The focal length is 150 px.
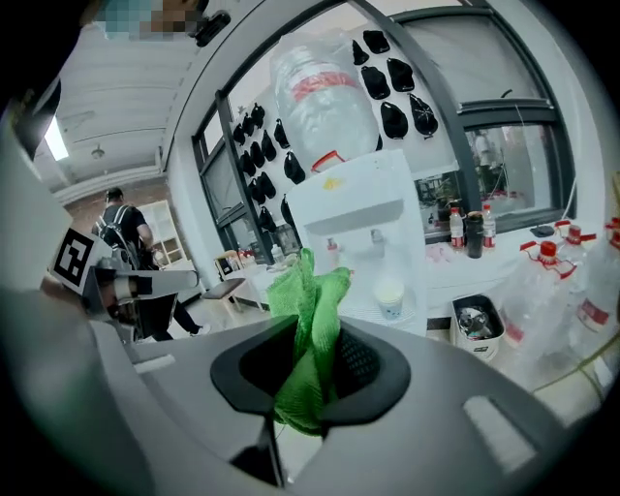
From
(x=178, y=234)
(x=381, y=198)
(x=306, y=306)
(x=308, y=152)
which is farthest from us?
(x=178, y=234)

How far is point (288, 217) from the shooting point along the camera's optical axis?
118.2 centimetres

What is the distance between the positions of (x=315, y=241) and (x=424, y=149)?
33.13 inches

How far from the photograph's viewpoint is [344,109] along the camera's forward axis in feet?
0.863

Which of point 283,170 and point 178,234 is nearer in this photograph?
point 283,170

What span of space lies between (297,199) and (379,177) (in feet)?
0.639

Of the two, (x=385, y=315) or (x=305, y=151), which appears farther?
(x=305, y=151)

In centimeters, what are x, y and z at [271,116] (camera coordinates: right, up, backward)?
(-34.2, 108.6, -98.4)

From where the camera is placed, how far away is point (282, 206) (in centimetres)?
119.1

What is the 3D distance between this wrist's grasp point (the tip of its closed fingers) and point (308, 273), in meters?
0.032

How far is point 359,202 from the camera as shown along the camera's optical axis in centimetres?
28.5

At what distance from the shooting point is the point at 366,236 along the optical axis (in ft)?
1.108

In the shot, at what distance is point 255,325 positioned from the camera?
0.269 feet

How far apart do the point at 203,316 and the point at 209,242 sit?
40.27 inches

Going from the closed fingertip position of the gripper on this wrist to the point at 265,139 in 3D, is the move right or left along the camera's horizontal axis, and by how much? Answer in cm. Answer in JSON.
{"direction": "left", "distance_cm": 38.5}

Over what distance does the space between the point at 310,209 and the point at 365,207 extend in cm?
13.0

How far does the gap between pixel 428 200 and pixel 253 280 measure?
4.949 ft

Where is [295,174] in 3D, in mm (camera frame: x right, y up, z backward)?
(-119, 518, -1024)

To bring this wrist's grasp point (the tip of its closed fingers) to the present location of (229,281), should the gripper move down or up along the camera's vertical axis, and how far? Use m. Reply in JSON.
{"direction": "down", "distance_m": 0.308}

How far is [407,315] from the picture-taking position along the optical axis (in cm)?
29.9

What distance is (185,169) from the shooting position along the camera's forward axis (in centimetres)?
158.3

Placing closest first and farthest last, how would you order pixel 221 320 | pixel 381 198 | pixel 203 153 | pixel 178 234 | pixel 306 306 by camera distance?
pixel 306 306
pixel 381 198
pixel 221 320
pixel 203 153
pixel 178 234

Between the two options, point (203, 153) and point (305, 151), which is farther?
point (203, 153)

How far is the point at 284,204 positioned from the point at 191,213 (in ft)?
5.097

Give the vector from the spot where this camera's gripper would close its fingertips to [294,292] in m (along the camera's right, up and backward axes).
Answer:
(-0.007, 0.016, -0.003)

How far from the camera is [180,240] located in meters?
2.162

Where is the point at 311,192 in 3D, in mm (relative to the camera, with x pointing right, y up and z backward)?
(-1, 121, -329)
